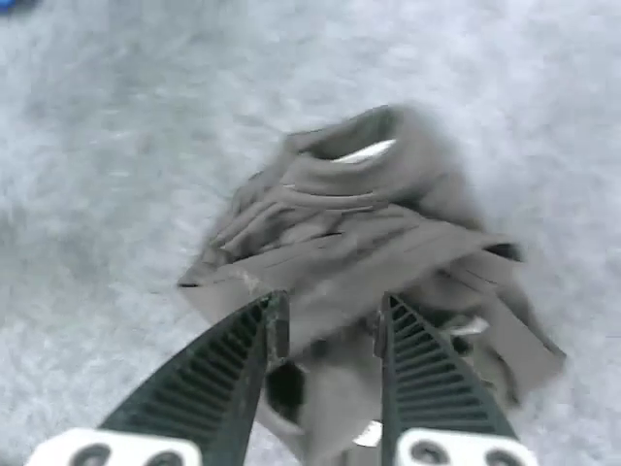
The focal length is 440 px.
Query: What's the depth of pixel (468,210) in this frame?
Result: Approx. 8.3 inches.
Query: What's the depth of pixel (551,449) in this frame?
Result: Approx. 10.4 inches.
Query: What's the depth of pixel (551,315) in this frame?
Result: Approx. 9.2 inches.
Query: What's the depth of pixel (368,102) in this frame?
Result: Approx. 7.6 inches.
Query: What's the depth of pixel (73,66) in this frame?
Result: Approx. 7.3 inches.
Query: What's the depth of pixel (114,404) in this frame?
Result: Approx. 9.5 inches.
